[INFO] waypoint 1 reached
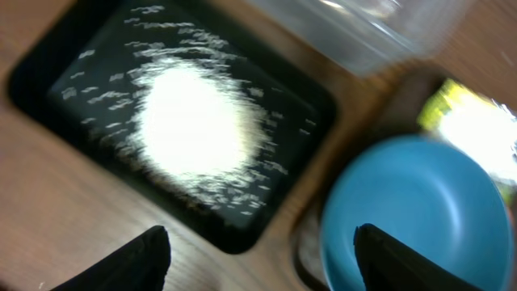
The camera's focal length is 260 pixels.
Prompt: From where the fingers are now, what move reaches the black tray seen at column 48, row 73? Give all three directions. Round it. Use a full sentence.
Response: Measured from the fingertips in the gripper frame, the black tray seen at column 48, row 73 lies 8 in left, 1 in up and 8 in forward.

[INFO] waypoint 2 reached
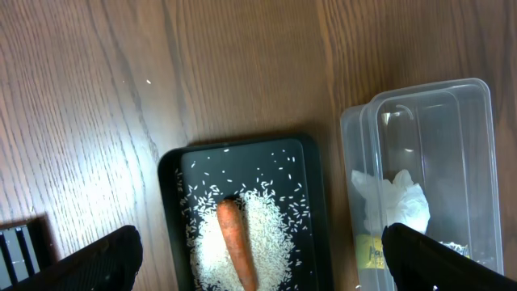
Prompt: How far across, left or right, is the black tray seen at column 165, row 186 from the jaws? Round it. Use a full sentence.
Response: The left/right displacement of the black tray seen at column 165, row 186 relative to the tool tip is 4 in left.

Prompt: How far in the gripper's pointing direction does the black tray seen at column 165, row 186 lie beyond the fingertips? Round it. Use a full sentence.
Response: Along the gripper's pointing direction, the black tray seen at column 165, row 186 lies ahead of the fingertips by 8 in.

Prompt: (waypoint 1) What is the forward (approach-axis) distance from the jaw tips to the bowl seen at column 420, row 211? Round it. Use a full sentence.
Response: Moving straight along its axis, the tool tip reaches the level of the bowl seen at column 420, row 211 after 7 in.

